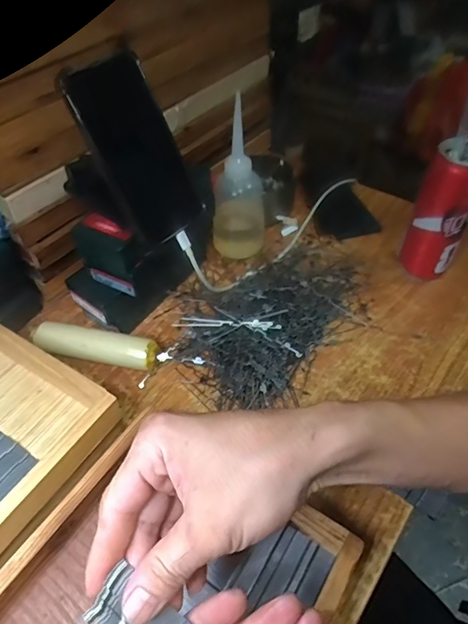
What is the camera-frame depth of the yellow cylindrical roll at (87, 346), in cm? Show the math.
Edges: (30, 333), (156, 357)
Actual size across the view ≈ 12.7 cm
Size in pixels = √((156 - 30)² + (357 - 333)²) = 128 px
Focal length ≈ 450 px
Depth = focal length × actual size / size in pixels = 450 × 12.7 / 128 = 44.6 cm
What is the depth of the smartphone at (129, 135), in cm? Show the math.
Edges: (94, 63), (174, 236)
Actual size across the view ≈ 16.0 cm
Size in pixels = √((174 - 94)² + (236 - 63)²) = 191 px
Depth = focal length × actual size / size in pixels = 450 × 16.0 / 191 = 37.7 cm
